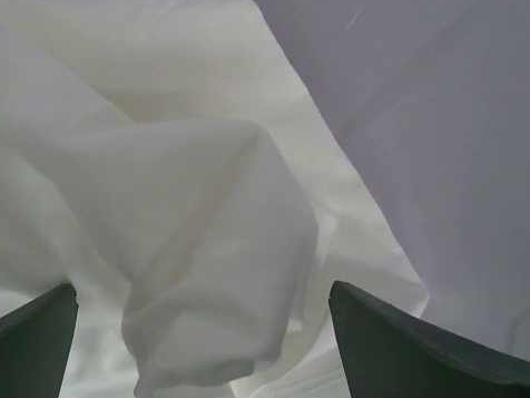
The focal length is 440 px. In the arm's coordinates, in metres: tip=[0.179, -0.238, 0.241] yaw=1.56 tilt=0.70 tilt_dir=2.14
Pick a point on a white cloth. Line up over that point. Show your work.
White cloth: at (57, 125)
Where the gripper would land: (202, 293)
Gap right in the image: about -0.035 m
Gap up in the image: about 0.060 m
Image right, in the arm's axes = (cos(yaw), sin(yaw)) = (cos(1.56), sin(1.56)) = (0.011, 1.000)
Image up, in the arm's axes = (-sin(yaw), cos(yaw)) = (-1.000, 0.011)
Move = gap right * image right + gap up * image up = -0.035 * (0.011, 1.000) + 0.060 * (-1.000, 0.011) = (-0.060, -0.034) m
Goal = tip + move = (0.179, -0.238) + (-0.060, -0.034) = (0.119, -0.272) m
Length of the move = sqrt((-0.060)^2 + (-0.034)^2) = 0.069 m
Already lined up (within 0.02 m)? 0.069 >= 0.02, so no
